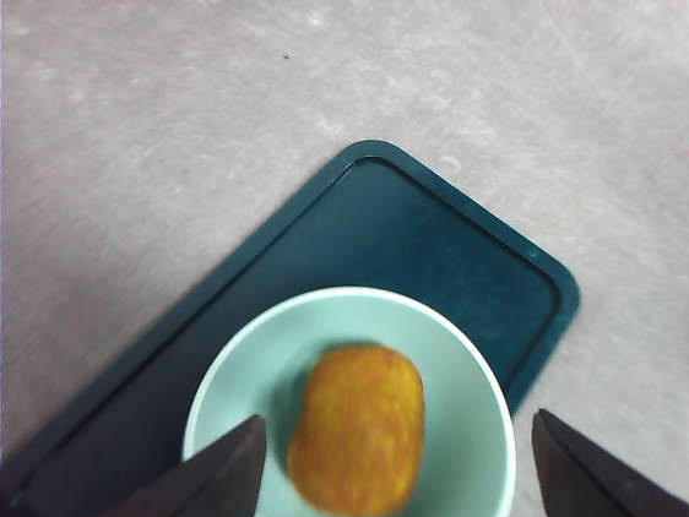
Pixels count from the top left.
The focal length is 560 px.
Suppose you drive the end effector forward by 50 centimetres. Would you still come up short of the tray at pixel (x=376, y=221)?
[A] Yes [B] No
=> [B]
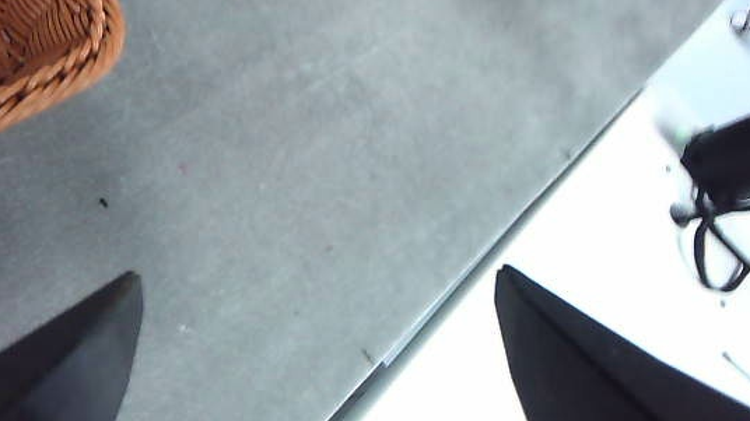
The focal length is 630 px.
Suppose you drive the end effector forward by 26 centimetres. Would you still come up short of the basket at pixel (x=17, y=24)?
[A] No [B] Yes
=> [A]
